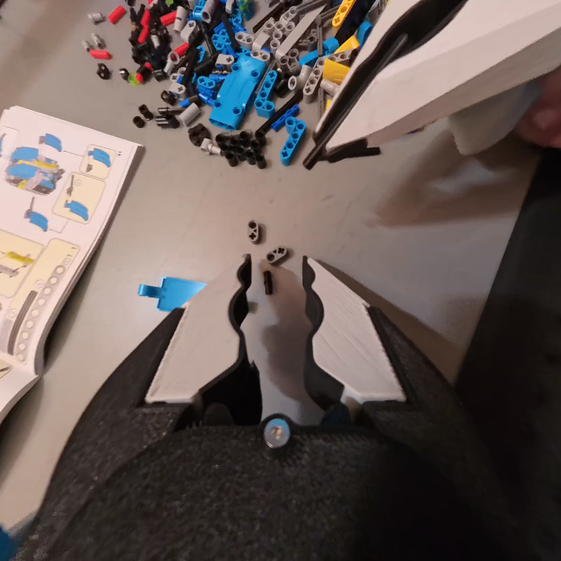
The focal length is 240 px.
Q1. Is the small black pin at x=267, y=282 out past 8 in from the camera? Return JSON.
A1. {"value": false}

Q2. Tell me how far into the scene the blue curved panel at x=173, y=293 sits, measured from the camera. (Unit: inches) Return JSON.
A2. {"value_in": 6.5}

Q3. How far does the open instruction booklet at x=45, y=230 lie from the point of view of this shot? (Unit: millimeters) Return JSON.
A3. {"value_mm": 177}

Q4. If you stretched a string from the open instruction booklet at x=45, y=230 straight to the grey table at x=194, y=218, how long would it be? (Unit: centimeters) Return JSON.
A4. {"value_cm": 11.3}

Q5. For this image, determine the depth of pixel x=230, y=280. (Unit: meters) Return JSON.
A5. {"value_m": 0.110}

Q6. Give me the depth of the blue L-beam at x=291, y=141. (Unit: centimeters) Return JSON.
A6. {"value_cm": 16.7}

